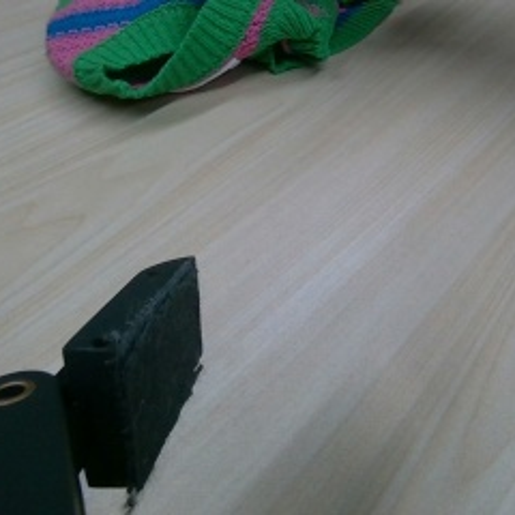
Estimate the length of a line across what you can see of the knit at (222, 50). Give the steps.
True size: about 15.7 cm
Opposite edges: (46, 50), (344, 50)
Size in the image = 344 - 46 = 298 px
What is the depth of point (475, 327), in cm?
16.2
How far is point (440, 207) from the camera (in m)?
0.198
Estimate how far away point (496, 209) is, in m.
0.198
